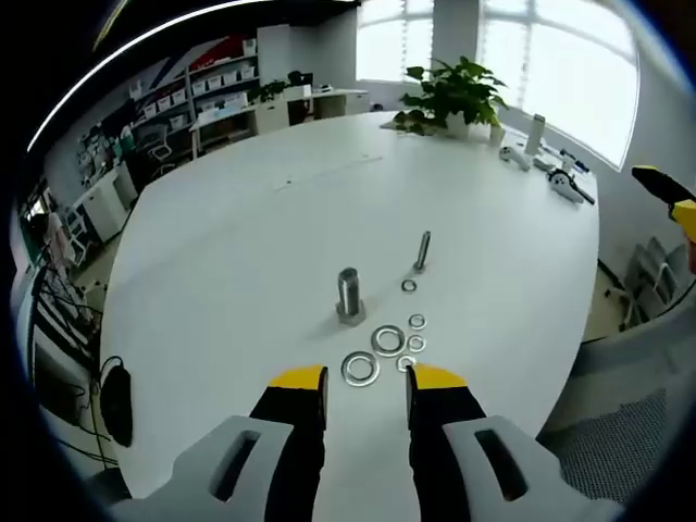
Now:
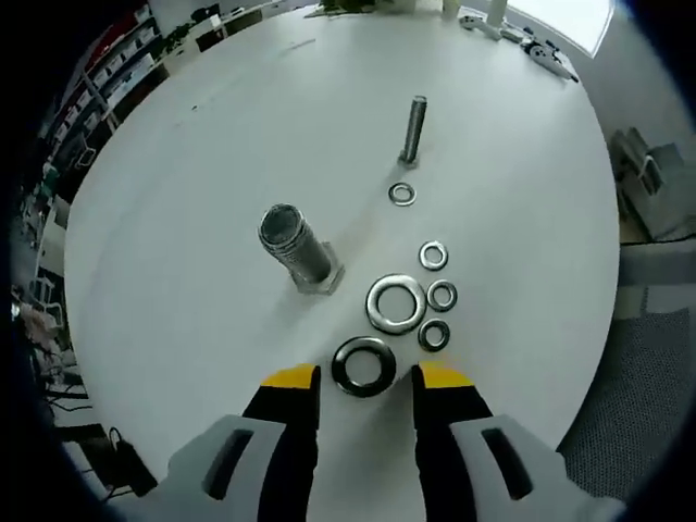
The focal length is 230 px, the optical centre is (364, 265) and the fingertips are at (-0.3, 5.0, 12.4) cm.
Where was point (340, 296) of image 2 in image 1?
[359, 329]
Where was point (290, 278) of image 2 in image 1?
[335, 310]
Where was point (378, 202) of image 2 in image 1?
[394, 288]
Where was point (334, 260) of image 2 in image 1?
[362, 308]
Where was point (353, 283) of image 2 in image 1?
[368, 324]
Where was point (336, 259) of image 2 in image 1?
[364, 308]
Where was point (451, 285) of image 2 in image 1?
[424, 339]
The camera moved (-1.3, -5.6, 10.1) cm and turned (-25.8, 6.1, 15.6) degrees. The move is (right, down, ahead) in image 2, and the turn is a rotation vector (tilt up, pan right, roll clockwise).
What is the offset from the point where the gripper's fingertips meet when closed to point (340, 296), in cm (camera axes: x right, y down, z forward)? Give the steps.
In image 1: (359, 329)
Lens distortion: small
With the camera's turn undone = (359, 329) rotated by (25.8, -6.1, -15.6) degrees = (338, 227)
Disparity in y = 227 - 296 = -69 px
Pixels from centre = 227 - 265 = -38 px
Depth = (focal length * move down - pixels from centre * move ahead) / disparity = (230 * (-5.6) - (-38) * 10.1) / (-69) = (-1288 - (-383.8)) / (-69) = -904.2 / (-69) = 13.1 cm
Right of the camera = (x - centre x) * depth / focal length = (340 - 364) * 13.1 / 230 = -1.4 cm
Down from the camera = (y - centre y) * depth / focal length = (296 - 265) * 13.1 / 230 = 1.8 cm
From the fingertips = (right, down, depth) - fingertips = (-1.4, 1.8, 13.1) - (-0.3, 5.0, 12.4) = (-1.1, -3.2, 0.7) cm
If I closed now, would that point be between the fingertips? no
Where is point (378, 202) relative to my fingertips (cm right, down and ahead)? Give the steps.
In image 1: (394, 288)
Lens distortion: small
With the camera's turn undone = (394, 288) rotated by (25.8, -6.1, -15.6) degrees = (361, 176)
Disparity in y = 176 - 202 = -26 px
Pixels from centre = 176 - 265 = -89 px
Depth = (focal length * move down - pixels from centre * move ahead) / disparity = (230 * (-5.6) - (-89) * 10.1) / (-26) = (-1288 - (-898.9)) / (-26) = -389.1 / (-26) = 15.0 cm
Right of the camera = (x - centre x) * depth / focal length = (378 - 364) * 15.0 / 230 = 0.9 cm
Down from the camera = (y - centre y) * depth / focal length = (202 - 265) * 15.0 / 230 = -4.1 cm
From the fingertips = (right, down, depth) - fingertips = (0.9, -4.1, 15.0) - (-0.3, 5.0, 12.4) = (1.2, -9.1, 2.6) cm
If I closed now, would that point be between the fingertips? no
